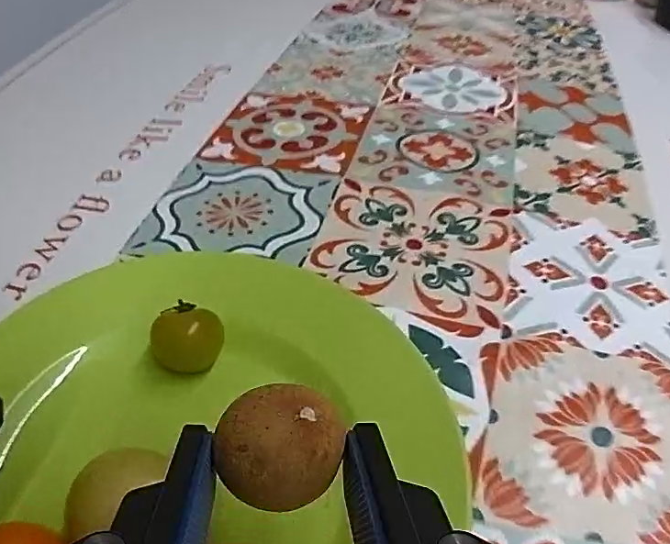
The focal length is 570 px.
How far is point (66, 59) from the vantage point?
497 millimetres

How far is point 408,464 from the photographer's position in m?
0.185

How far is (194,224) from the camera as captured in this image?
0.303 meters

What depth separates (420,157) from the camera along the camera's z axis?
0.344 m

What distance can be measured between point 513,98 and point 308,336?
10.89 inches

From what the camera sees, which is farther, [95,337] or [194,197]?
[194,197]

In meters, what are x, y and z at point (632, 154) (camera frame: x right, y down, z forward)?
(0.211, -0.083, 0.354)

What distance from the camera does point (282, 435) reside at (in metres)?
0.102

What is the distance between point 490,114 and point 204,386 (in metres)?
0.280

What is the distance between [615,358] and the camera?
0.235 metres

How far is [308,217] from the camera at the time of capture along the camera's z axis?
1.000 feet

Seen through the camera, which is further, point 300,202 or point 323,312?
point 300,202

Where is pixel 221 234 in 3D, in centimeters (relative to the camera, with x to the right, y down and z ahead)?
(-6.0, -2.0, 29.7)

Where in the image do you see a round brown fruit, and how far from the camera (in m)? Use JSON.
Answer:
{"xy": [278, 445], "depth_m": 0.101}

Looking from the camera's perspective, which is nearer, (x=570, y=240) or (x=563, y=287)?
(x=563, y=287)

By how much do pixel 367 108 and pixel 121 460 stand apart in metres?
0.303

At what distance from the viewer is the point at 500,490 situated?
19.5 cm

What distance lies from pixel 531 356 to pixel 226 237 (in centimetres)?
16.5
